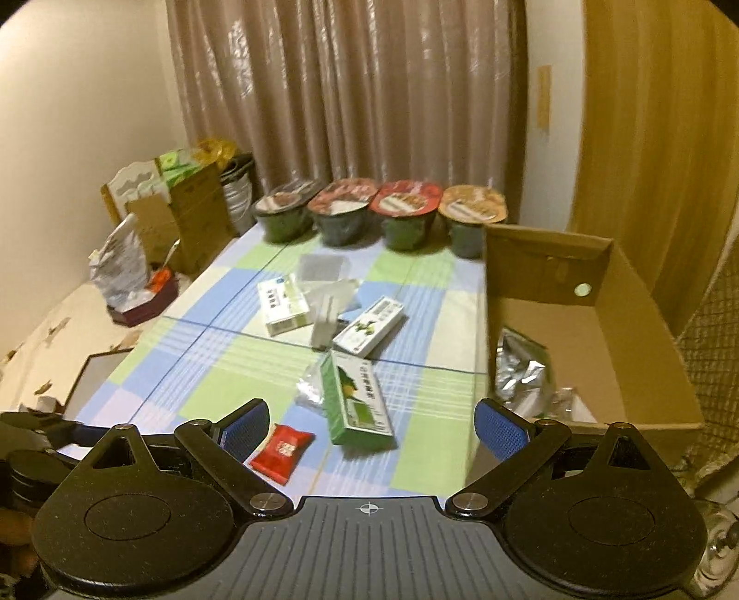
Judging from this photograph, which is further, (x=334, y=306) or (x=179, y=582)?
(x=334, y=306)

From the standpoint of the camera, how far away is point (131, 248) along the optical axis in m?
1.047

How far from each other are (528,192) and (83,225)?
2.025 m

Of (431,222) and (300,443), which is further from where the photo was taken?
(431,222)

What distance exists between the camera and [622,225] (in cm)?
62.3

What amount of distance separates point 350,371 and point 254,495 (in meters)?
0.329

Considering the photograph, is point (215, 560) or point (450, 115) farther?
point (450, 115)

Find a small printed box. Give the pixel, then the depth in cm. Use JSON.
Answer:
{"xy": [369, 325], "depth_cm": 47.0}

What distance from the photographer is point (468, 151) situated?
4.550 ft

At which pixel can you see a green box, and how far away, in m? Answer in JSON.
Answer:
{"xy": [360, 402], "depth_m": 0.357}

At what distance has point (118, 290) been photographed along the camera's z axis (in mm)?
1033

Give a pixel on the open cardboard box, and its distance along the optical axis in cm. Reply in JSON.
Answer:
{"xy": [600, 323], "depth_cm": 46.1}

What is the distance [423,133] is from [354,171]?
37.2 centimetres

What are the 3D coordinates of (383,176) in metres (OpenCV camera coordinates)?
(0.096, -0.685, 1.547)

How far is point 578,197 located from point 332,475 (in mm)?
736

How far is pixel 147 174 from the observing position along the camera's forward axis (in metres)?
1.284

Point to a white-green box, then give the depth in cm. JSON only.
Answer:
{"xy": [282, 309], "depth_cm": 52.4}

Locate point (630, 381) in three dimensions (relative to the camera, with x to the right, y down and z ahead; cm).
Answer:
(34.6, 7.6, 34.8)

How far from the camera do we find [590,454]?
73 millimetres

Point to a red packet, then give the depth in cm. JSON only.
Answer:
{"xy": [281, 453], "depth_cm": 35.5}

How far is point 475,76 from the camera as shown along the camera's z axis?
1.120 meters

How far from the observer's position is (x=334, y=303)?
552 millimetres

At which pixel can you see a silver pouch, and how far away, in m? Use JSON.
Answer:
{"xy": [524, 371], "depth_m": 0.358}
